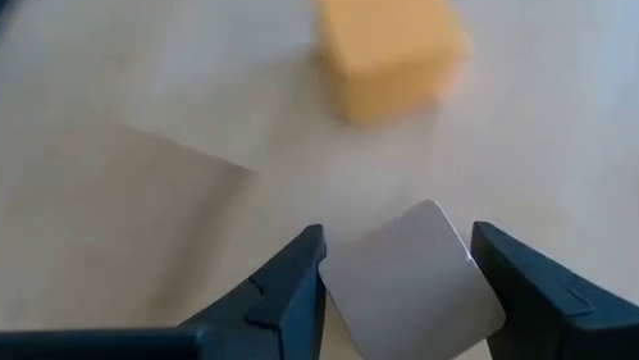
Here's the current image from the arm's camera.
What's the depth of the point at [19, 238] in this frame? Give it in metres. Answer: 0.120
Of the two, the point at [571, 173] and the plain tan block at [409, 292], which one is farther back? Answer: point at [571, 173]
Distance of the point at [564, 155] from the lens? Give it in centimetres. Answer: 11.6
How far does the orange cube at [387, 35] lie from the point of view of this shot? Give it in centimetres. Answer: 9.8
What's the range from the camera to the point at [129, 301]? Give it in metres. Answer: 0.114
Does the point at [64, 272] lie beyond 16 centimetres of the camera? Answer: No
